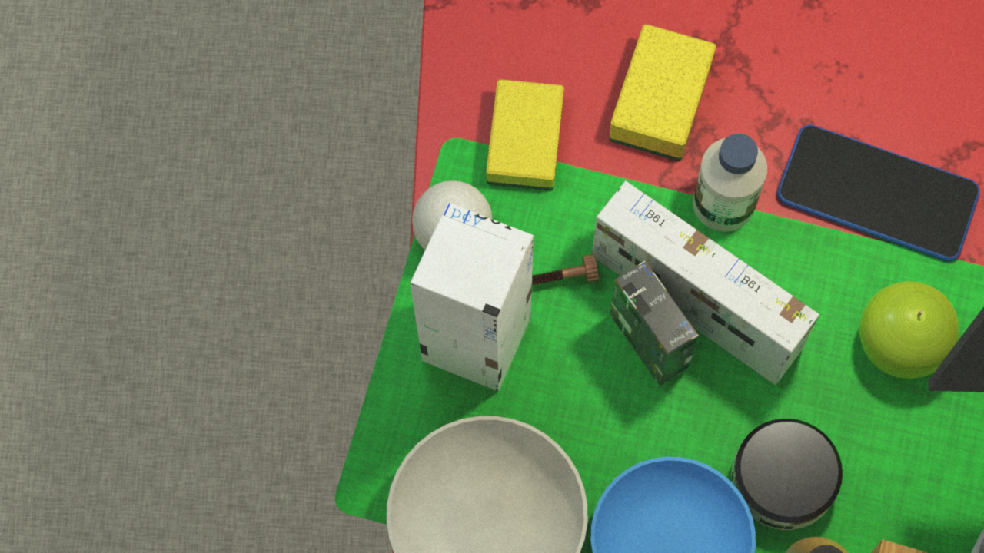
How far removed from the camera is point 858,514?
1.46 meters

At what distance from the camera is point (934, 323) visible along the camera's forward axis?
1.44m

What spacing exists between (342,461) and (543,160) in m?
1.00

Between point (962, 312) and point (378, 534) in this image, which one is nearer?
point (962, 312)

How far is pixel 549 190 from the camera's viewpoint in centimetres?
155.5

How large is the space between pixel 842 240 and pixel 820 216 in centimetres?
2.8

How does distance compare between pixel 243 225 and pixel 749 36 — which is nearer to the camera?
pixel 749 36

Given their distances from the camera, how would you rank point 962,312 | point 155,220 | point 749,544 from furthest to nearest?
1. point 155,220
2. point 962,312
3. point 749,544

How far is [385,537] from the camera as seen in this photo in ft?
7.90

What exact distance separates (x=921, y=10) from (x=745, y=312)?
37.5cm

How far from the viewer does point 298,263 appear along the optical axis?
2540mm

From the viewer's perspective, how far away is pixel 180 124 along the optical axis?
2.62 m

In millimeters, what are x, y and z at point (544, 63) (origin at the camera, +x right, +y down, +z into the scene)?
(46, -188, 1600)

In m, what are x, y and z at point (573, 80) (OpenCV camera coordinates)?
(0.071, -0.172, 1.594)

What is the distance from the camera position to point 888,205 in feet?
5.05

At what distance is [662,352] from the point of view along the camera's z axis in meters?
1.43

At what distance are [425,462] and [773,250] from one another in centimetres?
34.8

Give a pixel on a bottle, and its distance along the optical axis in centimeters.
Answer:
(729,183), 146.4 centimeters

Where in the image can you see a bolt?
[571,273]
